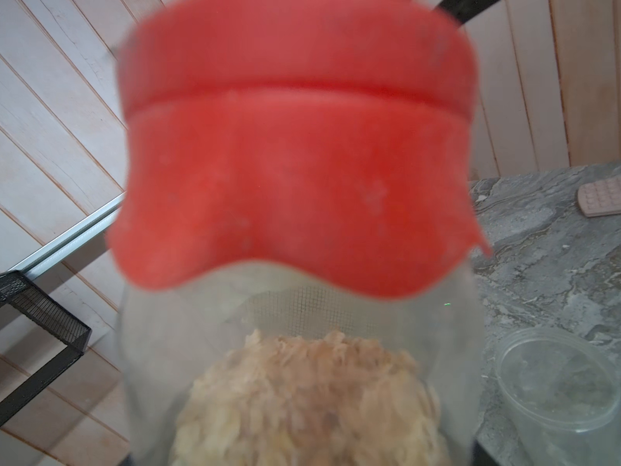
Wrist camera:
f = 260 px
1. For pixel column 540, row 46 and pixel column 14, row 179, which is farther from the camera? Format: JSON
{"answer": "pixel column 540, row 46"}
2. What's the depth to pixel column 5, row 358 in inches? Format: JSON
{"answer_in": 15.2}
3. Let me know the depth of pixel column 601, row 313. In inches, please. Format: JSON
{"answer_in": 11.2}
